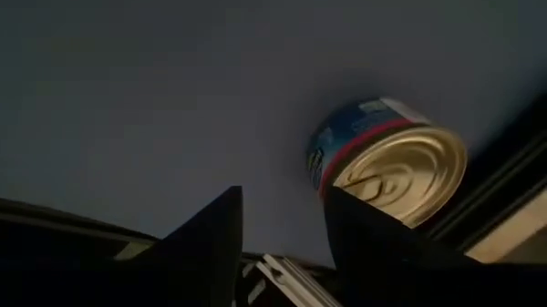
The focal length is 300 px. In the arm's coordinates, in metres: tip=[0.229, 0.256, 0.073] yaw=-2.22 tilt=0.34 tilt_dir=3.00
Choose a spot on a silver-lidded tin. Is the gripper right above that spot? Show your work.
Silver-lidded tin: at (381, 155)
Where the gripper would land: (255, 102)
Offset right in the image ≈ 0.056 m
Offset up in the image ≈ -0.013 m
Image right, in the arm's axes = (cos(yaw), sin(yaw)) = (cos(-2.22), sin(-2.22)) = (-0.605, -0.797)
Image up, in the arm's axes = (-sin(yaw), cos(yaw)) = (0.797, -0.605)
Move = offset right × image right + offset up × image up = 0.056 × (-0.605, -0.797) + (-0.013) × (0.797, -0.605) = (-0.044, -0.037) m
New position = tip + move = (0.229, 0.256) + (-0.044, -0.037) = (0.185, 0.219) m
Length of the move = √((-0.044)² + (-0.037)²) = 0.057 m
Lined up (within 0.02 m)? 0.057 ≥ 0.02, so no
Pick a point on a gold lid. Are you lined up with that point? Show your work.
Gold lid: at (404, 174)
Where the gripper would land: (255, 102)
Offset right in the image ≈ 0.074 m
Offset up in the image ≈ -0.028 m
Image right, in the arm's axes = (cos(yaw), sin(yaw)) = (cos(-2.22), sin(-2.22)) = (-0.605, -0.797)
Image up, in the arm's axes = (-sin(yaw), cos(yaw)) = (0.797, -0.605)
Move = offset right × image right + offset up × image up = 0.074 × (-0.605, -0.797) + (-0.028) × (0.797, -0.605) = (-0.067, -0.042) m
New position = tip + move = (0.229, 0.256) + (-0.067, -0.042) = (0.162, 0.214) m
Length of the move = √((-0.067)² + (-0.042)²) = 0.079 m
Lined up (within 0.02 m)? 0.079 ≥ 0.02, so no
